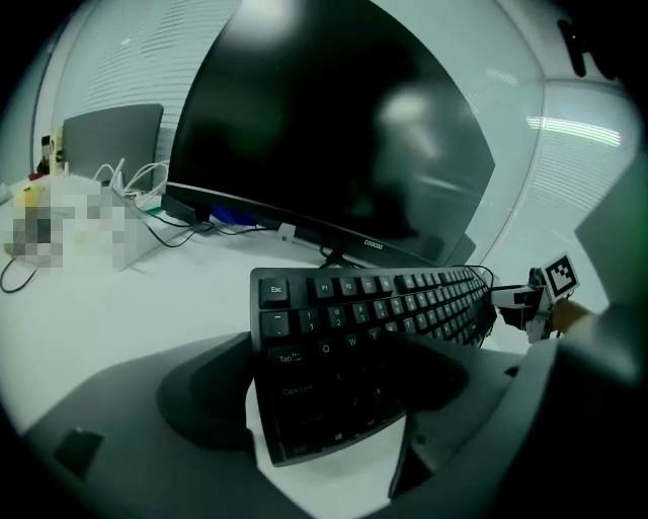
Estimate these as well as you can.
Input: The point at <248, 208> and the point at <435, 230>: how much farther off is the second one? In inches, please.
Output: approx. 4.7 inches
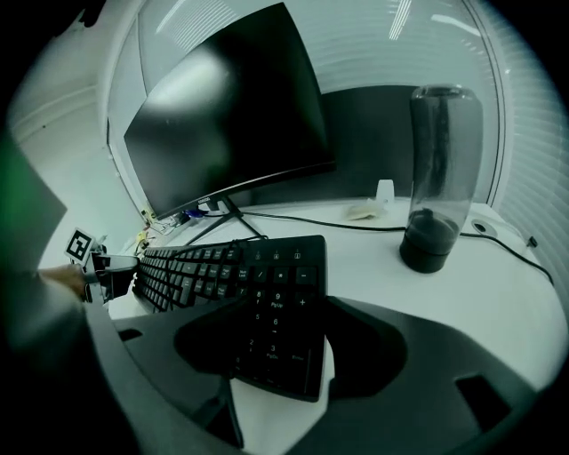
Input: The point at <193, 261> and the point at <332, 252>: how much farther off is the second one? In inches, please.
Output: approx. 3.2 inches
